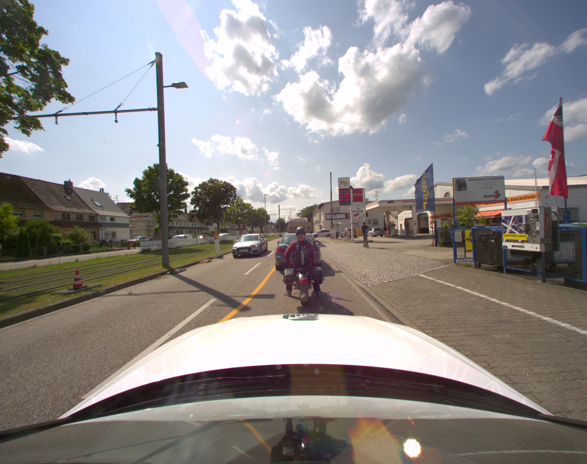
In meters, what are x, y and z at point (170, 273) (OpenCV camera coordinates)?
(-5.36, 1.76, 9.26)

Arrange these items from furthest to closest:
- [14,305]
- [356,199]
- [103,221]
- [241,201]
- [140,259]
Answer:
[241,201] > [103,221] > [356,199] > [140,259] > [14,305]

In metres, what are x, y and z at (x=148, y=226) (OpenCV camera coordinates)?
(-32.98, -0.99, 48.51)

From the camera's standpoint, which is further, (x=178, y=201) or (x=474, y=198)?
(x=178, y=201)

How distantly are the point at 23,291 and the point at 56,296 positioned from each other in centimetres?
270

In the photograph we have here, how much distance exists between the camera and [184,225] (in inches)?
2541

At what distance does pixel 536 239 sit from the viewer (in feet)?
16.7

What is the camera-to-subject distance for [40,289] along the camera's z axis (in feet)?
23.6

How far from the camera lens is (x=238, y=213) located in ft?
180

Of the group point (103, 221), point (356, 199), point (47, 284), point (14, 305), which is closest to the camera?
point (14, 305)

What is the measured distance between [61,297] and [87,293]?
481mm

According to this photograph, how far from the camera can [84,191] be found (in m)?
38.7

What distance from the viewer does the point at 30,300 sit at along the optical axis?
18.0 feet

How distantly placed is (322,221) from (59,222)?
1828 inches

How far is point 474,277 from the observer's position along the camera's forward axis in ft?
19.5

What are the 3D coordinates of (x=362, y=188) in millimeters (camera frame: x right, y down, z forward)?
(7589, -4878, 25518)

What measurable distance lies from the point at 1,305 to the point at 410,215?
49.4 m

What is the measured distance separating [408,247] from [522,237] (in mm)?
10650

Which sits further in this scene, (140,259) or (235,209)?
(235,209)

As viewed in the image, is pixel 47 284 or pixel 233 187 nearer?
pixel 47 284

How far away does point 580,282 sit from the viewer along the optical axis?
4729mm

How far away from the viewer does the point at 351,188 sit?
84.0 feet

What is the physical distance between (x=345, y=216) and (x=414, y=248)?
117ft
